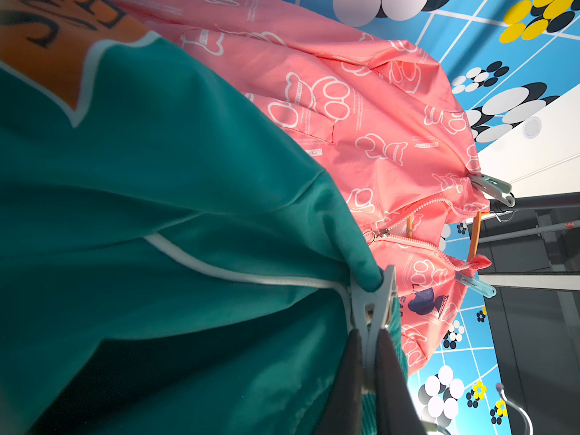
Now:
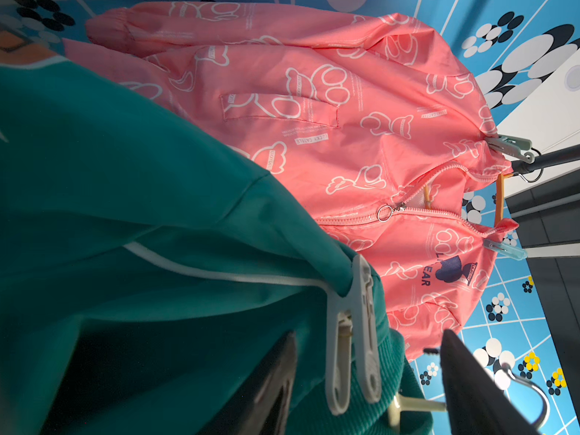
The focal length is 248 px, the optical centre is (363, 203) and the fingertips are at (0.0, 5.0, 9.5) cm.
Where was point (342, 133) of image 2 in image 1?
[336, 150]
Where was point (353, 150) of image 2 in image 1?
[345, 169]
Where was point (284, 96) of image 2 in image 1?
[282, 101]
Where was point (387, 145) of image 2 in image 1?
[380, 170]
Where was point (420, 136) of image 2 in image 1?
[411, 164]
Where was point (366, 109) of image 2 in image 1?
[363, 129]
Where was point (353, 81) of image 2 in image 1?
[355, 99]
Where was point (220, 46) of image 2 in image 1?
[214, 32]
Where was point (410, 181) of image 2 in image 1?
[396, 208]
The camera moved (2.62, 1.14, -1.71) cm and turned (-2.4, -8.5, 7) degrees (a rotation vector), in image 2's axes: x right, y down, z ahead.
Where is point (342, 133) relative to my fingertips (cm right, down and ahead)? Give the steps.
Match in image 1: (336, 150)
Lens distortion: small
Corrected for the turn = (336, 150) rotated by (2.4, 8.5, -7) degrees = (366, 141)
Shift in x = 366 - 342 = 24 px
Pixels from centre = 366 - 363 = 3 px
Depth = (focal length × move right - pixels from centre × move ahead) / shift = (248 × 2.62 - 3 × (-1.71)) / 24 = (649.76 - (-5.13)) / 24 = 654.89 / 24 = 27.3 cm
Right of the camera ≈ -2.3 cm
Down from the camera ≈ -7.2 cm
From the fingertips = (right, down, depth) - fingertips = (-2.3, -7.2, 27.3) - (0.0, 5.0, 9.5) = (-2.3, -12.2, 17.8) cm
Between the fingers? no
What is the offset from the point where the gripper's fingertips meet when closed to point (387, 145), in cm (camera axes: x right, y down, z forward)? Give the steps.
Match in image 1: (380, 170)
Lens distortion: small
Corrected for the turn = (380, 170) rotated by (2.4, 8.5, -7) degrees = (413, 154)
Shift in x = 413 - 387 = 26 px
Pixels from centre = 413 - 363 = 50 px
Depth = (focal length × move right - pixels from centre × move ahead) / shift = (248 × 2.62 - 50 × (-1.71)) / 26 = (649.76 - (-85.5)) / 26 = 735.26 / 26 = 28.3 cm
Right of the camera ≈ 2.6 cm
Down from the camera ≈ -6.1 cm
From the fingertips = (right, down, depth) - fingertips = (2.6, -6.1, 28.3) - (0.0, 5.0, 9.5) = (2.6, -11.1, 18.8) cm
Between the fingers? no
